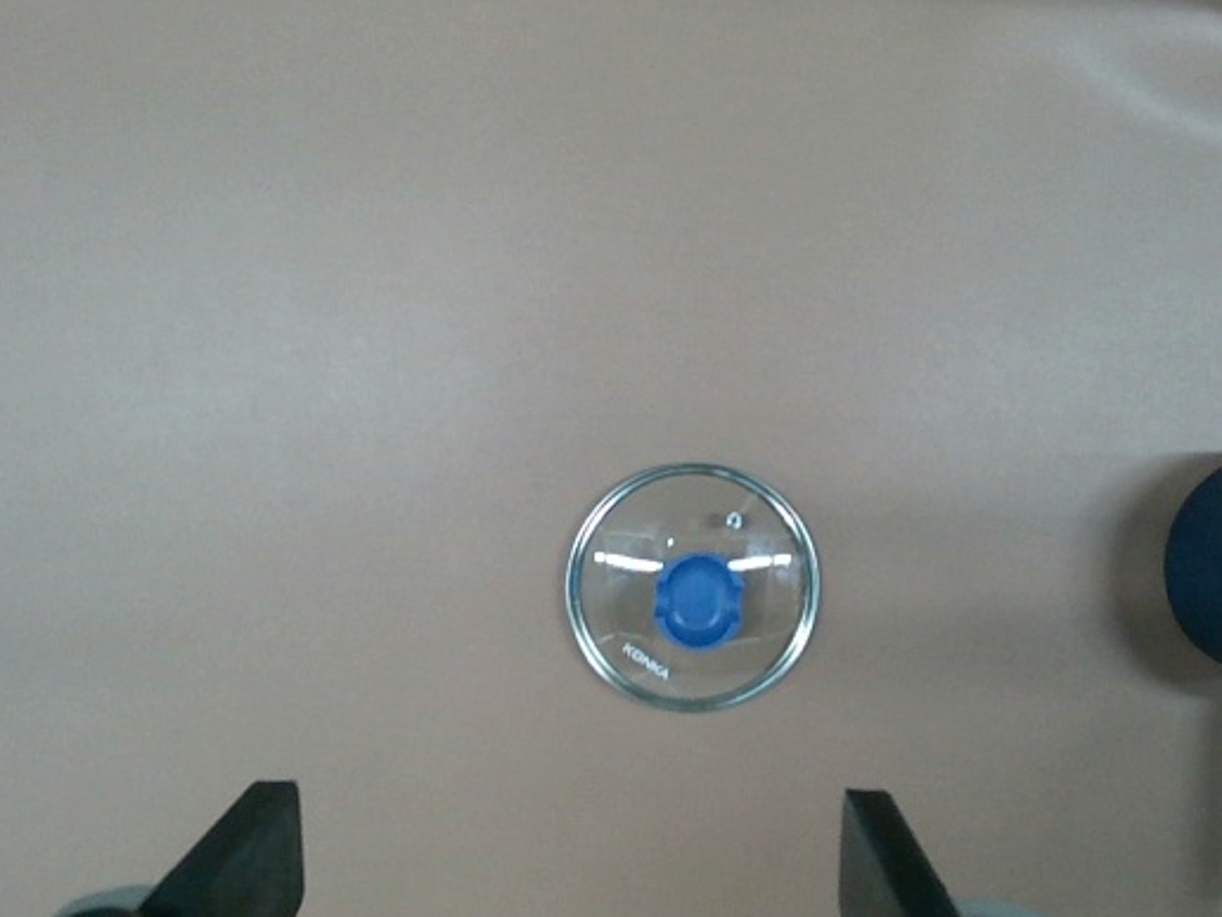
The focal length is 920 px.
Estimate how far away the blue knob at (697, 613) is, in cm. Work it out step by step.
Actual size ≈ 5.9 cm
Endpoints: (695, 648), (702, 553)
Size in the image = √((702 − 695)² + (648 − 553)²) = 95 px
Distance = focal length × actual size / size in the image = 920 × 5.9 / 95 = 57.1 cm
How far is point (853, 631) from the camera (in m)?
0.635
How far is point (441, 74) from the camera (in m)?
0.606
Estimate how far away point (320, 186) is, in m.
0.607
